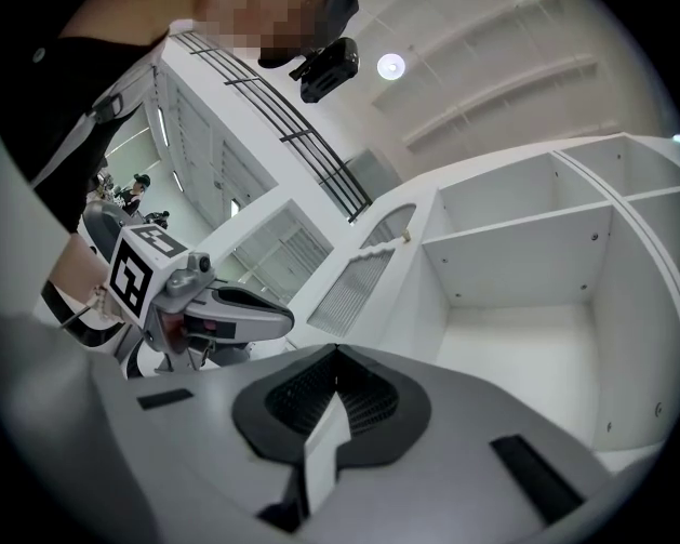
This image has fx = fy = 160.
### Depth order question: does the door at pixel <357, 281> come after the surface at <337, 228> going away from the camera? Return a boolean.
false

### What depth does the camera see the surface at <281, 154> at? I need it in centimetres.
About 162.0 centimetres.

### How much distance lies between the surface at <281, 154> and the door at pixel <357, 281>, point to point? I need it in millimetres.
It's about 2022 millimetres.

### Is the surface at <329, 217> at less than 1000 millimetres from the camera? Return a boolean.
false

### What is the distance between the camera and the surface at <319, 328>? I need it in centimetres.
Its depth is about 35.6 centimetres.

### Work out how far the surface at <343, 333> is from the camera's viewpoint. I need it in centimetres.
29.0 centimetres or so.

